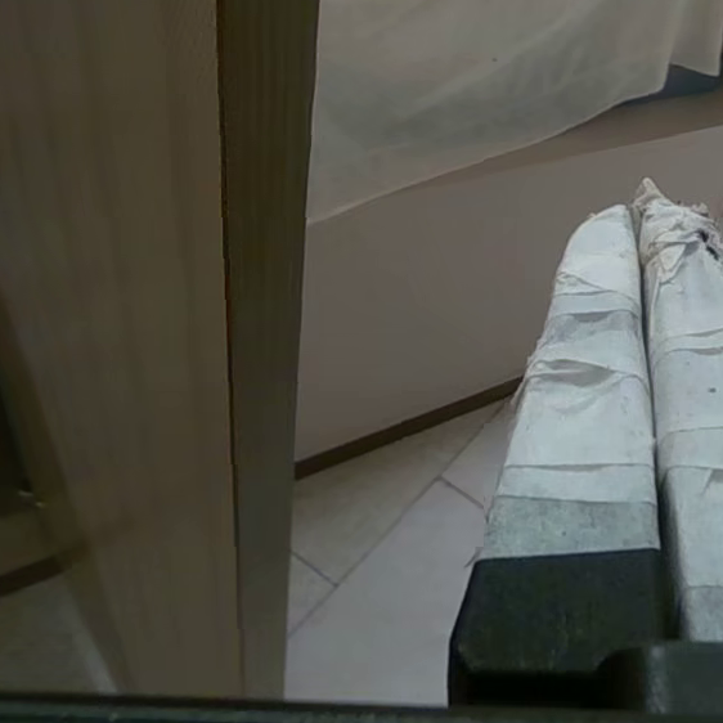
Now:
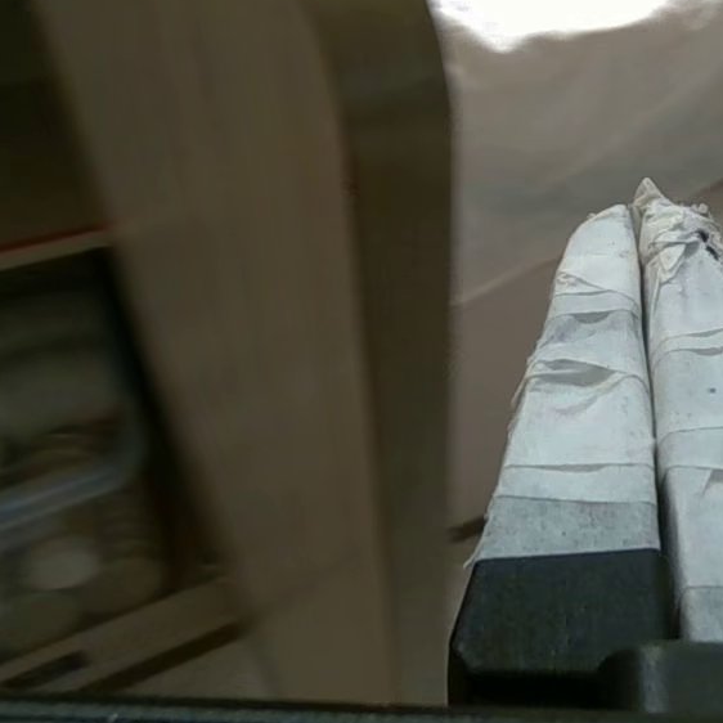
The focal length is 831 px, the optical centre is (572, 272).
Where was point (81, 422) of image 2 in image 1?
out of view
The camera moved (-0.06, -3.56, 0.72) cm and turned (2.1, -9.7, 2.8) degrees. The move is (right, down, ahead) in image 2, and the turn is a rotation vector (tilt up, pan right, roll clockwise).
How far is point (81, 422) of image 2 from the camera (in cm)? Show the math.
Same point in image 1: out of view, so can't triangulate
Depth: about 79.6 cm
